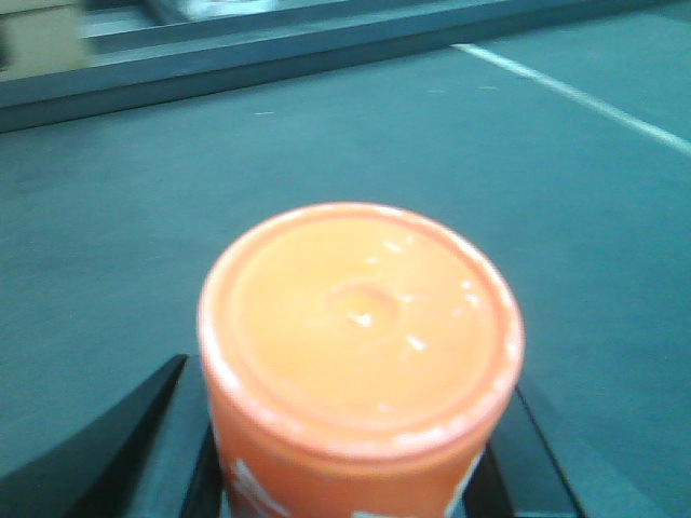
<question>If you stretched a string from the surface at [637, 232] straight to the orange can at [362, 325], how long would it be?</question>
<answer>669 mm</answer>
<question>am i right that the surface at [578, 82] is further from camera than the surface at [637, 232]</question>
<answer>Yes</answer>
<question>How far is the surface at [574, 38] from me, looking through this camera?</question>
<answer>1178 mm</answer>
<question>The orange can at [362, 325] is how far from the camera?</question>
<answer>90 mm</answer>
